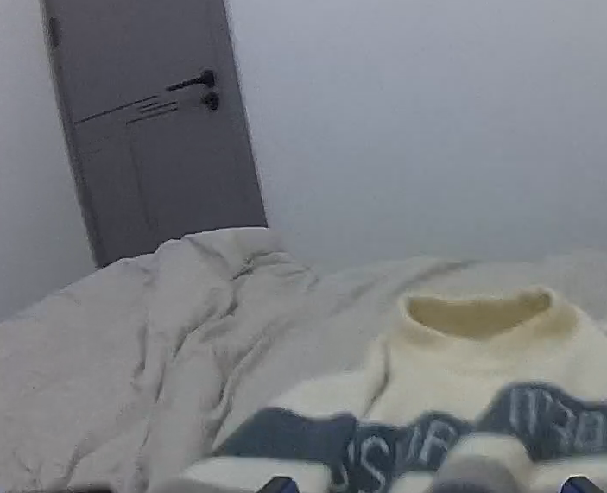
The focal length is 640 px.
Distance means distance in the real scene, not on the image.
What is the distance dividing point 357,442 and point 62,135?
2135 millimetres

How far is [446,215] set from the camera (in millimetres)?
1406

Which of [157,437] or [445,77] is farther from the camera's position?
[445,77]

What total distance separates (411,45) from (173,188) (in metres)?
0.928

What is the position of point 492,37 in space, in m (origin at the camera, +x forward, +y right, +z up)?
(1.227, 0.360, 0.431)

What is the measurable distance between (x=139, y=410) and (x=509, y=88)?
94.4cm

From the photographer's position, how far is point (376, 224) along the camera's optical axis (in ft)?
5.046

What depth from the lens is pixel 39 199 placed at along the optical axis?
7.307ft

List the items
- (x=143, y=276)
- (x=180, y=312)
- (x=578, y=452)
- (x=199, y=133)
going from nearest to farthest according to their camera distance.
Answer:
(x=578, y=452) < (x=180, y=312) < (x=143, y=276) < (x=199, y=133)

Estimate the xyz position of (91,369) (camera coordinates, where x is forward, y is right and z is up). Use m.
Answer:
(0.822, -0.285, -0.152)

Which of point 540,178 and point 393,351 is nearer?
point 393,351

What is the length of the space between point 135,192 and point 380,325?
61.42 inches

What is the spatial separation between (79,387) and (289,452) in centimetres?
42.0

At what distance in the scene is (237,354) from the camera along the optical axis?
75.2 centimetres

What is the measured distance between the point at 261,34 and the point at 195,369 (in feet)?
3.662

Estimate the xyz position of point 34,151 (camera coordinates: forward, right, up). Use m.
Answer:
(2.206, -0.979, 0.366)

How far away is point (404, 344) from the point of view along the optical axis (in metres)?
0.614

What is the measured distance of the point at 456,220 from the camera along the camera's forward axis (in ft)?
4.577

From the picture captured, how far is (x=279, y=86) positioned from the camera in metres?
1.612

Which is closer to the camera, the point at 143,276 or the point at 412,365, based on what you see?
the point at 412,365

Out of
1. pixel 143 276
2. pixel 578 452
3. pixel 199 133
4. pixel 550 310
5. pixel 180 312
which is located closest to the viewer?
pixel 578 452

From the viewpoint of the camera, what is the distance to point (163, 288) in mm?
957

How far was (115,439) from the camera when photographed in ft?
2.073
